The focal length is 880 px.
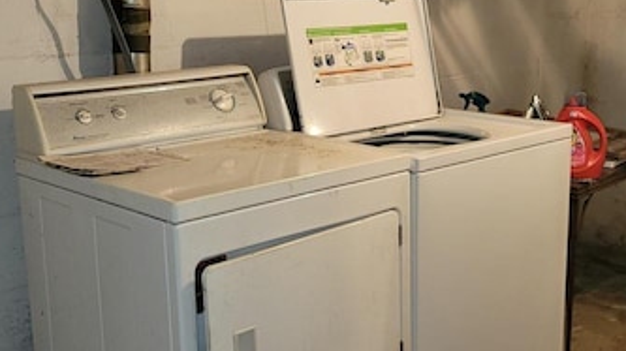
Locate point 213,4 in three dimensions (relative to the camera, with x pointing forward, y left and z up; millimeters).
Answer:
(2607, 291, 503)

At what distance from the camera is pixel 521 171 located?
2345 mm

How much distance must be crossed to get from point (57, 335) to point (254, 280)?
625 millimetres

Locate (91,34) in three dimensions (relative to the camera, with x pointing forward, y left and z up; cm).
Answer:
(235, 58, 37)

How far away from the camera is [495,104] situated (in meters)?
3.67

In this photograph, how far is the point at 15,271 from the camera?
2.28 metres

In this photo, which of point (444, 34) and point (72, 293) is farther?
point (444, 34)

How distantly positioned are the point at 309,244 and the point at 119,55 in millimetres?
843

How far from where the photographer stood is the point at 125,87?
7.11 ft

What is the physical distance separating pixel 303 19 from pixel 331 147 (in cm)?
44

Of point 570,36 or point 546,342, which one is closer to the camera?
point 546,342

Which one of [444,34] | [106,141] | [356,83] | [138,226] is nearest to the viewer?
[138,226]

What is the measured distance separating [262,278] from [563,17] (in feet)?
8.58

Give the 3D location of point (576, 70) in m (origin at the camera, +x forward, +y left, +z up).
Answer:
(4.01, -1.22, 0.49)

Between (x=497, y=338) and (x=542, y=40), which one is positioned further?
(x=542, y=40)

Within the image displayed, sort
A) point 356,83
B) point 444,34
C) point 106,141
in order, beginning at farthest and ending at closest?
point 444,34 > point 356,83 > point 106,141

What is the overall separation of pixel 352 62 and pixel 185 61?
1.59 ft

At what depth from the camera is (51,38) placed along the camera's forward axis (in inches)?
89.7

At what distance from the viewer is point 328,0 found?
8.13 ft

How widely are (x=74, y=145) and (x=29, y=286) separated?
420 mm

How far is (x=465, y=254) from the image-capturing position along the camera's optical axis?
7.32 ft

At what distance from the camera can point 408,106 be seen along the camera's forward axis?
2.61 meters

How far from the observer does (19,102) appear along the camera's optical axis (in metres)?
2.05
